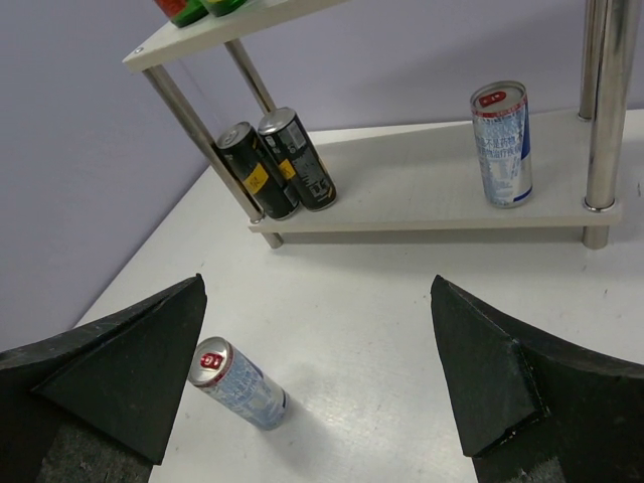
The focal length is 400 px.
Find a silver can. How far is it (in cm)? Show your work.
Pixel: (222, 371)
Opposite edges: (224, 406), (253, 365)
Size in the image = √((253 - 224)² + (406 - 365)²) = 50 px
Real size ≈ 5.1 cm
Depth = focal length · real size / size in the image = 400 · 5.1 / 50 = 40.8 cm
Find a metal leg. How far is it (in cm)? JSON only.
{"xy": [609, 44], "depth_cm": 29.7}
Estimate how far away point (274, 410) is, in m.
0.443
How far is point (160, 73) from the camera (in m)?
0.461
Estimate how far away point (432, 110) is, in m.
0.718
